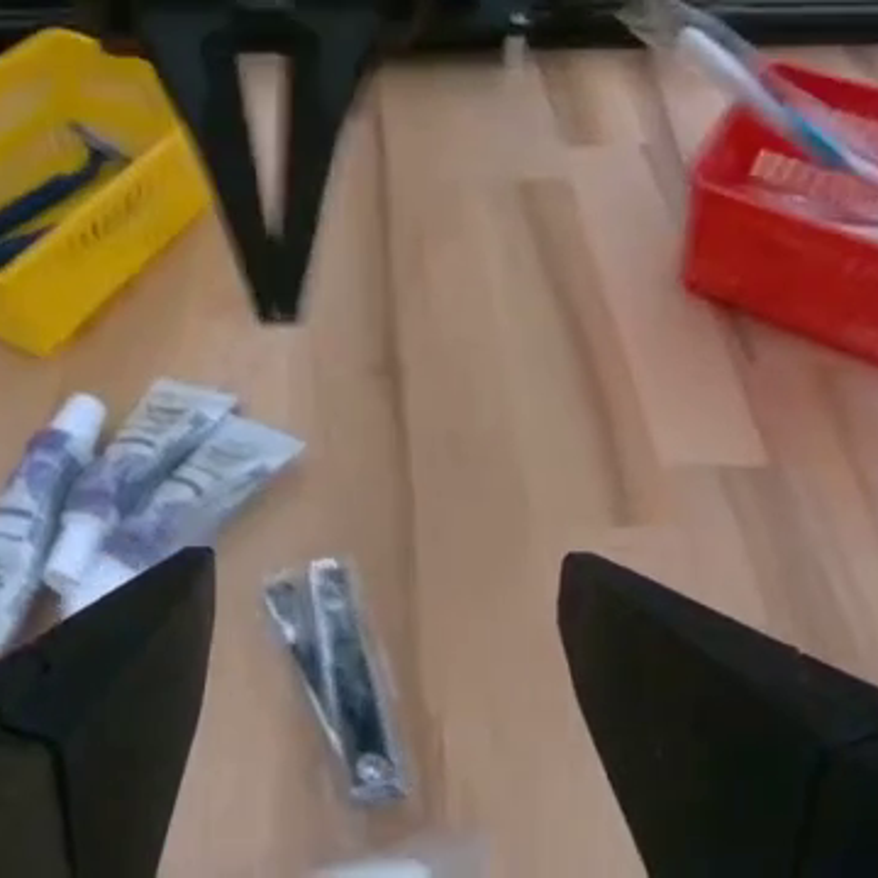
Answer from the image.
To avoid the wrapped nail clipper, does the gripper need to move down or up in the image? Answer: Up.
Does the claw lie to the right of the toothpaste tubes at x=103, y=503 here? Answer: Yep.
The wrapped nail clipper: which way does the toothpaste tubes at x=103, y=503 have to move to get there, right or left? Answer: Right.
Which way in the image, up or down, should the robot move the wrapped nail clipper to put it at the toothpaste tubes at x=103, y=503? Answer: Up.
